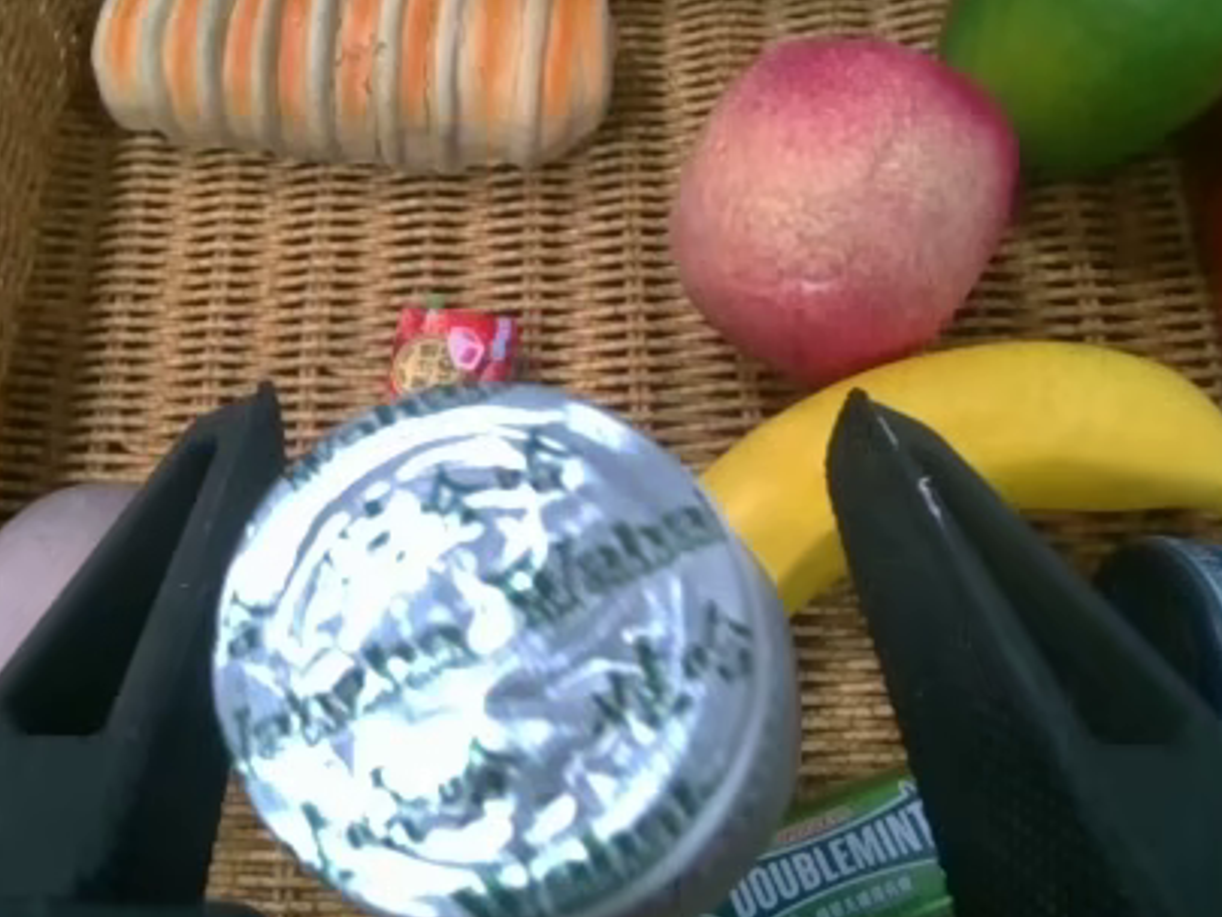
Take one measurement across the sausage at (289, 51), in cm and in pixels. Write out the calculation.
True size ~ 14.6 cm
Edges: (92, 51), (612, 51)
Size in the image = 612 - 92 = 520 px
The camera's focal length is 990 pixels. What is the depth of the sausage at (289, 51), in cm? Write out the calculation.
Distance from the camera = focal length * true size / size in the image = 990 * 14.6 / 520 = 27.8 cm
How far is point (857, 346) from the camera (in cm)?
21.0
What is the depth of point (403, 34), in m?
0.25
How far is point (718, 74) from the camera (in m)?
0.29
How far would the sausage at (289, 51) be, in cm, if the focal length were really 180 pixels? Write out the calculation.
Distance from the camera = focal length * true size / size in the image = 180 * 14.6 / 520 = 5.1 cm
